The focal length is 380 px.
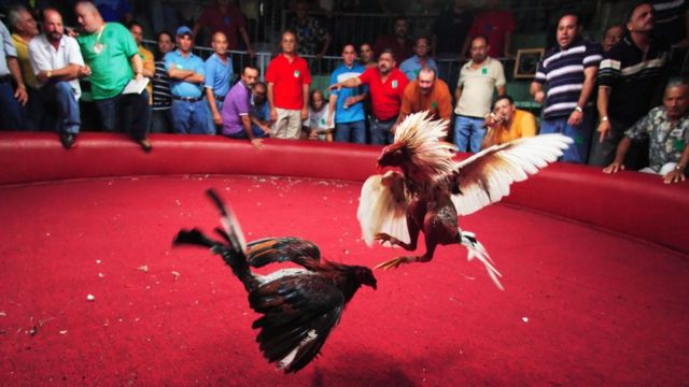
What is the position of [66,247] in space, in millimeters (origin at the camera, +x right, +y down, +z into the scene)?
(-1483, 290, 2033)

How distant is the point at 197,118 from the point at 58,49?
4.40ft

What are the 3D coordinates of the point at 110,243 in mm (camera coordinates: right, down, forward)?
(-1305, 279, 2127)

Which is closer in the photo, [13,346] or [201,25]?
[13,346]

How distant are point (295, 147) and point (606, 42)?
3.03 meters

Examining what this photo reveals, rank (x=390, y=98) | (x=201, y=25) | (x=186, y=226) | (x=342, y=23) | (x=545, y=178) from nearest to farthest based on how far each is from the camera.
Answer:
(x=186, y=226) < (x=545, y=178) < (x=390, y=98) < (x=201, y=25) < (x=342, y=23)

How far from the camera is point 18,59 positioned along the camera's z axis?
10.4ft

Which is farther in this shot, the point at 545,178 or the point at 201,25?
the point at 201,25

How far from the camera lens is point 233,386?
118cm

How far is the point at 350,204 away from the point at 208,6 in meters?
3.87

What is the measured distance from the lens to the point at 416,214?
3.33 feet

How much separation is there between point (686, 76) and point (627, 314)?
1.82 metres

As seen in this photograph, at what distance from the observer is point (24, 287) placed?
163 cm

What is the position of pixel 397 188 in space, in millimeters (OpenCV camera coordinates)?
(159, -14, 1136)

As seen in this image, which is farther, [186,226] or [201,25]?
[201,25]

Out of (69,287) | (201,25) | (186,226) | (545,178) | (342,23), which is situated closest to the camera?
(69,287)

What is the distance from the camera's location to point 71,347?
130 centimetres

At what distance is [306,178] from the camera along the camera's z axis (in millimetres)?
3873

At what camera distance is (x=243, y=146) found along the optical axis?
3748 mm

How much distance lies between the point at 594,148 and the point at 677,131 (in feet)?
2.96

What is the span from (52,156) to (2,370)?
2445 mm

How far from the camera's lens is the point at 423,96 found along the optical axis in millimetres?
3660

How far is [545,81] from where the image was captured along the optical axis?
3373mm
